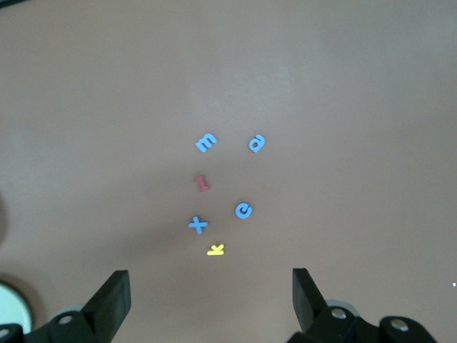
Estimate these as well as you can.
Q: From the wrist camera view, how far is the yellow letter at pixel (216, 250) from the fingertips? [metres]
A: Looks like 0.429 m.
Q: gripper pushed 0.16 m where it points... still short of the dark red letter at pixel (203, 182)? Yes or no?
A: Yes
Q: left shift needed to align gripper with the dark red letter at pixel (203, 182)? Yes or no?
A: Yes
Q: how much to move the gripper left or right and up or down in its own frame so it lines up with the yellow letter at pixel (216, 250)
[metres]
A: It's 0.015 m to the left and 0.151 m down in the gripper's frame.
